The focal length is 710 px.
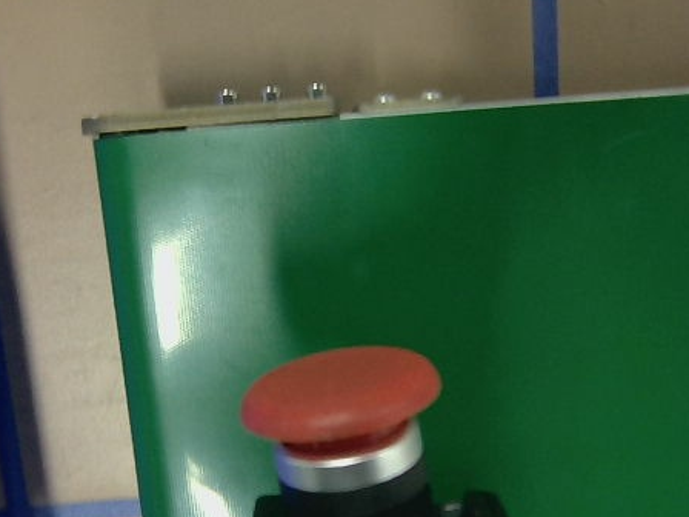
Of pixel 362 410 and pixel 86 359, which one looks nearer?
pixel 362 410

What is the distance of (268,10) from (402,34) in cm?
5.4

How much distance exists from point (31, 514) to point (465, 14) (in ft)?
0.930

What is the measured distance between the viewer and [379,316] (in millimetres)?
233

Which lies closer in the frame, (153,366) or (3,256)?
(153,366)

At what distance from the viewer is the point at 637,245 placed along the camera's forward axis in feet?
0.761

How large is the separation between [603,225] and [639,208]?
0.012m

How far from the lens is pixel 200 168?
0.224 meters

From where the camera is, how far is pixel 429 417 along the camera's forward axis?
23.8 centimetres

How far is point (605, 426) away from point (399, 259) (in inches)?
3.55

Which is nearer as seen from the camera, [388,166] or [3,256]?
[388,166]

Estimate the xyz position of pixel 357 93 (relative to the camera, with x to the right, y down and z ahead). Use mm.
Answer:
(5, -66, 289)

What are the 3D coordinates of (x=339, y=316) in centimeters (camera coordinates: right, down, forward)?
(-0.2, 1.9, 23.2)

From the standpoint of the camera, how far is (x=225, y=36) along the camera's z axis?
0.935 feet

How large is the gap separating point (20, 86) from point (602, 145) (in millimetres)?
222

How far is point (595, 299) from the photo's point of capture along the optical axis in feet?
0.768

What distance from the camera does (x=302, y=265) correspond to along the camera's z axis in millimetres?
230

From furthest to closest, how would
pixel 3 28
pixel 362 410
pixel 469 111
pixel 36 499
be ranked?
1. pixel 36 499
2. pixel 3 28
3. pixel 469 111
4. pixel 362 410

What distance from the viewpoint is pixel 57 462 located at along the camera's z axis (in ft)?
1.016

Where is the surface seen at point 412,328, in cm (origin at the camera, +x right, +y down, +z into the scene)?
(2.2, 2.3, 23.4)

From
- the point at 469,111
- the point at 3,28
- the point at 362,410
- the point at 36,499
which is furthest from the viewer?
the point at 36,499

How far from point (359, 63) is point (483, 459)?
0.520 feet

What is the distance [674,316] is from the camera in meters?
0.235
